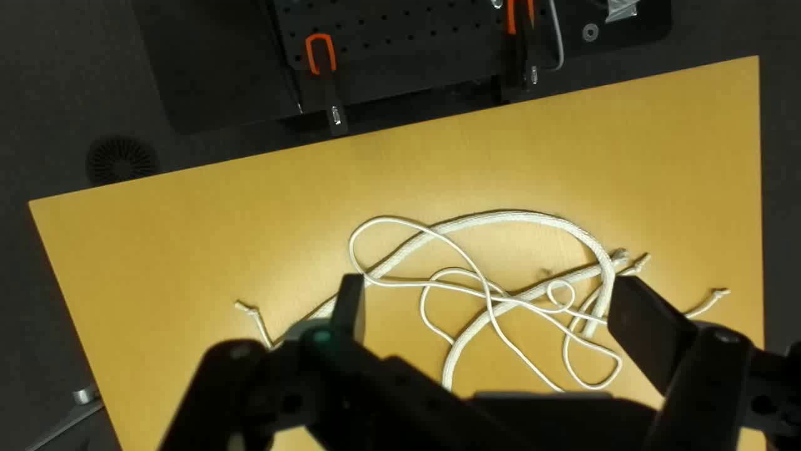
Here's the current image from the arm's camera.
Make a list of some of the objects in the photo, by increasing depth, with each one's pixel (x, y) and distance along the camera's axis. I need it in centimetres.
1. orange and black clamp: [321, 54], 50.2 cm
2. black perforated board: [215, 64], 50.6 cm
3. orange and black clamp: [527, 56], 51.2 cm
4. white rope: [575, 302], 62.8 cm

